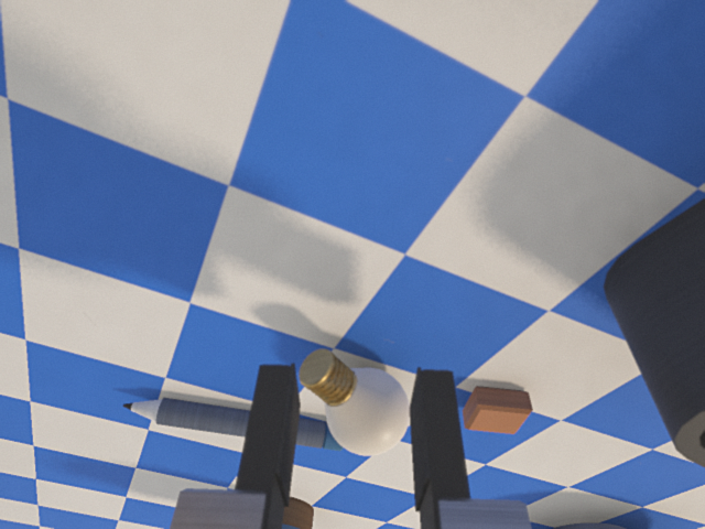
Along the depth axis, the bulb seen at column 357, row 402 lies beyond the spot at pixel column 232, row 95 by 47 millimeters.
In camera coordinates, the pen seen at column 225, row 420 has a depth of 189 millimeters.
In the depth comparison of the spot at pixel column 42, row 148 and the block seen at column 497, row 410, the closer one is the spot at pixel column 42, row 148.
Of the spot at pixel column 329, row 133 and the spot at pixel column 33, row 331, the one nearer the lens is the spot at pixel column 329, row 133.
